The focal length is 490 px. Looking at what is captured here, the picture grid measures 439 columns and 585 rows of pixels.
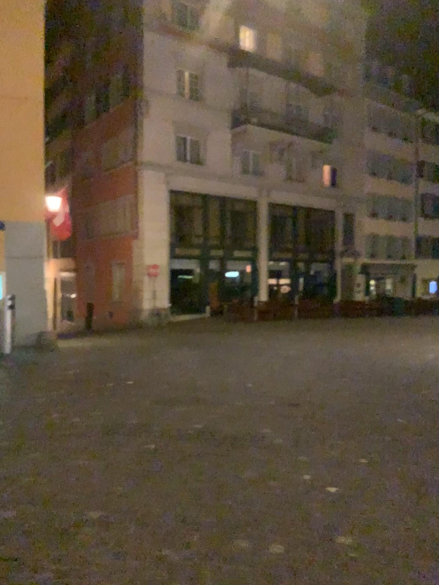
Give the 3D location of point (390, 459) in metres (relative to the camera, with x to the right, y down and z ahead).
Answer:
(1.47, 1.48, 4.20)

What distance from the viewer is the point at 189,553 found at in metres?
2.81

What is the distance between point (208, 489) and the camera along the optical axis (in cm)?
361

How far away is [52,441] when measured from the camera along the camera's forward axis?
4.61 meters

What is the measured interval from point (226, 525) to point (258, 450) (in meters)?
1.31

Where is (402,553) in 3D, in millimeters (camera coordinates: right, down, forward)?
(1069, 1553, 2863)

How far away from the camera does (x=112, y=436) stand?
15.5 ft

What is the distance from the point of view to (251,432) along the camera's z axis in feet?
15.9

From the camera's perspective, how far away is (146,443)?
4543 millimetres

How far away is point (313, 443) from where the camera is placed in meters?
4.55

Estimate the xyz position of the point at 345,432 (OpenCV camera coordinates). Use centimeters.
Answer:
(124, 143, 482)

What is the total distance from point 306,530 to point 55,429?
2846 millimetres

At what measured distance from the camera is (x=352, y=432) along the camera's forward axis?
4.82m

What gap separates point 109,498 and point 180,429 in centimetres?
147

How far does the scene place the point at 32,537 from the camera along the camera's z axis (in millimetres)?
2980
